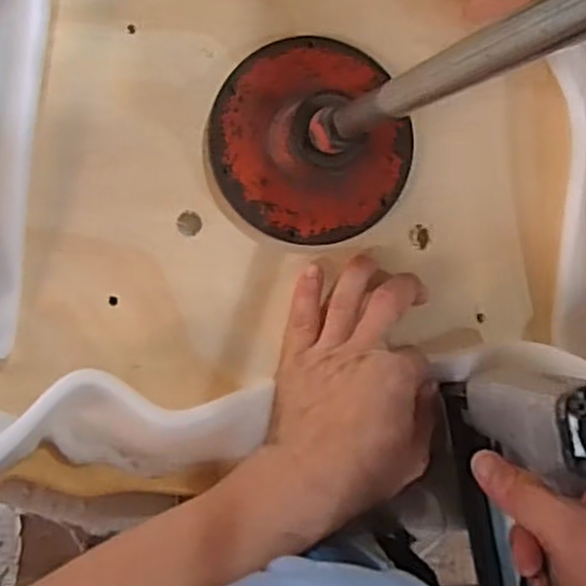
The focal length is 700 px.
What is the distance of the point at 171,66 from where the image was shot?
472mm

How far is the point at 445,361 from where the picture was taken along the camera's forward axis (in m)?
0.527

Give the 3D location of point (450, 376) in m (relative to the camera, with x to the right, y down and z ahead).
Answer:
(0.108, 0.056, 0.524)

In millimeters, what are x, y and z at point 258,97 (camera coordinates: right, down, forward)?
(-24, -136, 471)

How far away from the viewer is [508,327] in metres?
0.551

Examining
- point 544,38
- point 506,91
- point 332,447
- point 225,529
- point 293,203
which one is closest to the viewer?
point 544,38

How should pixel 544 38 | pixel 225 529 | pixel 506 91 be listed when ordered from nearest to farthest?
pixel 544 38 < pixel 225 529 < pixel 506 91

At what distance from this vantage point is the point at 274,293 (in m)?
0.501

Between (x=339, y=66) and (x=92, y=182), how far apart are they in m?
0.195

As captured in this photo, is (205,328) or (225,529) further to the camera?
(205,328)

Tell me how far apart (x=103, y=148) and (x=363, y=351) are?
0.225 metres

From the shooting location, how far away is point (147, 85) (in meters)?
0.473

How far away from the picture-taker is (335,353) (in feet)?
1.556

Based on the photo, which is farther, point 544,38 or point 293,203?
point 293,203

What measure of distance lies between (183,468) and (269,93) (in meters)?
0.257

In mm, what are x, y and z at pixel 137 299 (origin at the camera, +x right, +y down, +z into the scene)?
(-109, 4, 480)

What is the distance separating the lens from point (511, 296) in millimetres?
554

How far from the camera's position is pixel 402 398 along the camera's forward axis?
45.7 centimetres

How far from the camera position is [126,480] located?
1.470ft

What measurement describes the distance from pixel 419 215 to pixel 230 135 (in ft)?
0.504

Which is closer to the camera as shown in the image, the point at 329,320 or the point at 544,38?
the point at 544,38

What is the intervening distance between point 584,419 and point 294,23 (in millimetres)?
312

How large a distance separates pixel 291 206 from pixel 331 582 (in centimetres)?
23.4
